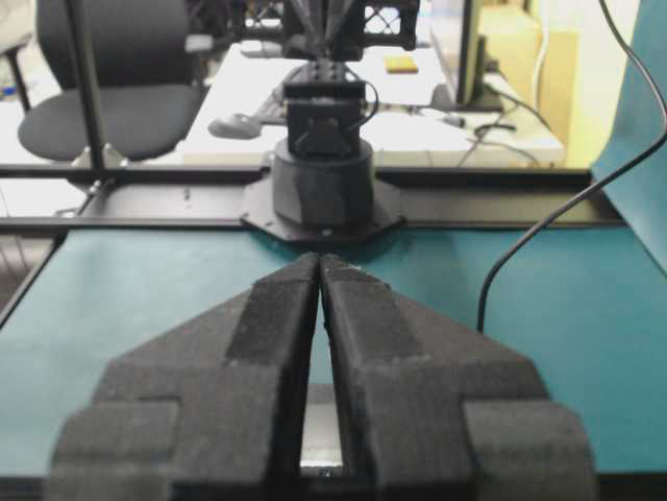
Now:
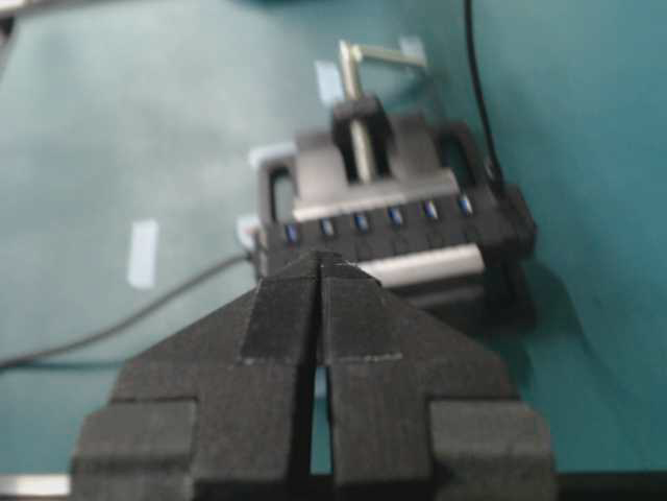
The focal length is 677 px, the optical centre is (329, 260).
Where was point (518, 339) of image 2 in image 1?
out of view
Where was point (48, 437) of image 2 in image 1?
out of view
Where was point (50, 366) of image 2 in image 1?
out of view
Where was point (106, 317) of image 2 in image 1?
out of view
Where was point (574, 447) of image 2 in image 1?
out of view
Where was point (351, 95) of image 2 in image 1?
hidden
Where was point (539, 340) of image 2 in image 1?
out of view
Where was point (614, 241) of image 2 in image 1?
out of view
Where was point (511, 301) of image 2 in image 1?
out of view
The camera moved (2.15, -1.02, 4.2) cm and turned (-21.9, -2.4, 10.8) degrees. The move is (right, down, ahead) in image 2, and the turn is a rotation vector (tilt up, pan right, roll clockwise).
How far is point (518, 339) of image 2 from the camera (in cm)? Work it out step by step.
In image 1: out of view, so can't triangulate
Depth ≈ 40.2 cm
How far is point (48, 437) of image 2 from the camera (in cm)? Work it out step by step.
In image 1: out of view, so can't triangulate
Depth ≈ 40.5 cm
